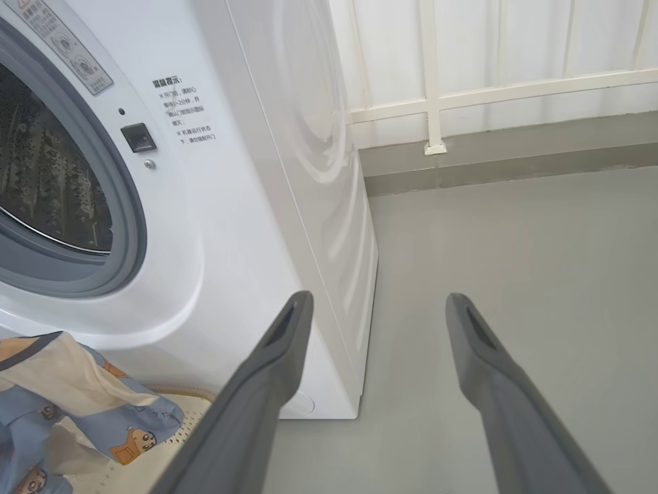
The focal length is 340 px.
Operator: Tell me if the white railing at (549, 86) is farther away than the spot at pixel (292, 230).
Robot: yes
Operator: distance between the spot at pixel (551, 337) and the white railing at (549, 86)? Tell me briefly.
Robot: Around 27.5 inches, point to point.
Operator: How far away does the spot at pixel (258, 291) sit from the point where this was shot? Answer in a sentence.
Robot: It's 13.3 inches away.
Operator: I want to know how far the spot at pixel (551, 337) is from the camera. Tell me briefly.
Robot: About 19.4 inches.
